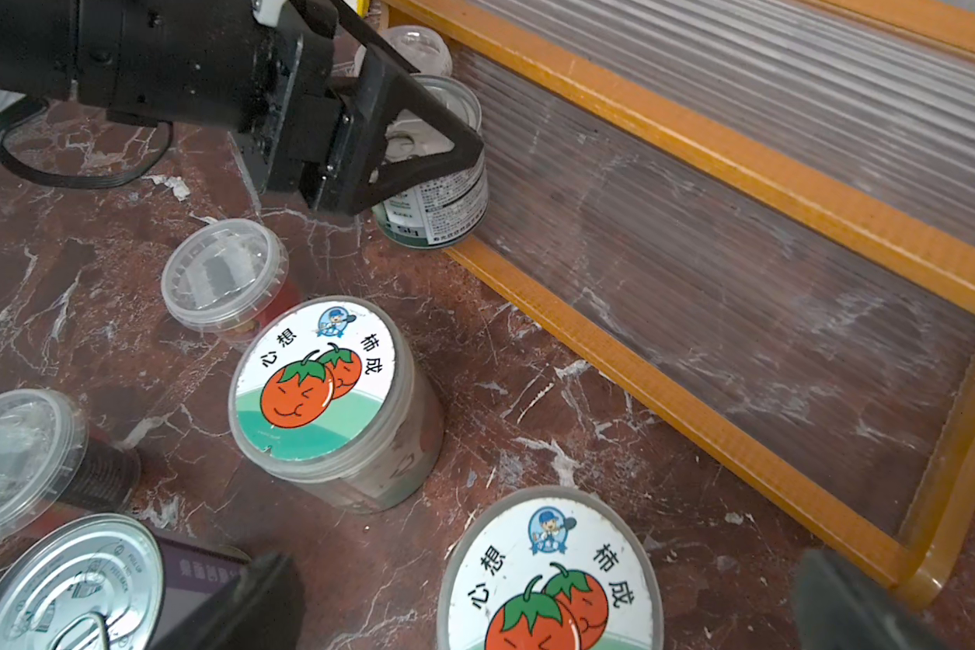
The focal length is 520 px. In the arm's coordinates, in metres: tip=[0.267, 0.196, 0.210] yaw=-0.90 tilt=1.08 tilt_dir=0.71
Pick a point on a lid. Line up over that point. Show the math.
Lid: at (549, 598)
Spot straight below the gripper: (571, 621)
Error right in the picture ~ -0.008 m
Error up in the picture ~ 0.006 m
Picture right, in the arm's axes = (cos(yaw), sin(yaw)) = (cos(-0.90), sin(-0.90)) = (0.622, -0.783)
Picture up, in the arm's axes = (-sin(yaw), cos(yaw)) = (0.783, 0.622)
Move = error right * picture right + error up * picture up = -0.008 * (0.622, -0.783) + 0.006 * (0.783, 0.622) = (0.000, 0.010) m
Goal = tip + move = (0.267, 0.196) + (0.000, 0.010) = (0.267, 0.206) m
Length of the move = sqrt(0.000**2 + 0.010**2) = 0.010 m
Already lined up (within 0.02 m)? 0.010 < 0.02, so yes
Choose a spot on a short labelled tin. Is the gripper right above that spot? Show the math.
Short labelled tin: at (435, 213)
Spot straight below the gripper: (571, 621)
Error right in the picture ~ -0.074 m
Error up in the picture ~ 0.188 m
Picture right, in the arm's axes = (cos(yaw), sin(yaw)) = (cos(-0.90), sin(-0.90)) = (0.622, -0.783)
Picture up, in the arm's axes = (-sin(yaw), cos(yaw)) = (0.783, 0.622)
Move = error right * picture right + error up * picture up = -0.074 * (0.622, -0.783) + 0.188 * (0.783, 0.622) = (0.101, 0.175) m
Goal = tip + move = (0.267, 0.196) + (0.101, 0.175) = (0.368, 0.371) m
Length of the move = sqrt(0.101**2 + 0.175**2) = 0.202 m
Lined up (within 0.02 m)? 0.202 >= 0.02, so no
